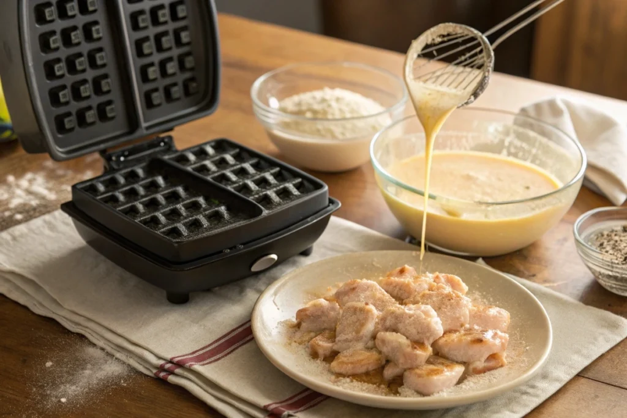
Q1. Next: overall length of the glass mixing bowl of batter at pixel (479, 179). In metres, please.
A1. Approx. 0.22 m

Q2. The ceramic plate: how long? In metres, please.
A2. Approx. 0.27 m

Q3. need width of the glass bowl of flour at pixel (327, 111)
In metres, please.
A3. Approx. 0.18 m

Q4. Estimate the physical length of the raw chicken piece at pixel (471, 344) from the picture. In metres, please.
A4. Approx. 0.06 m

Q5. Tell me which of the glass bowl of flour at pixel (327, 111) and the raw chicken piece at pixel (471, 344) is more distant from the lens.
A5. The glass bowl of flour

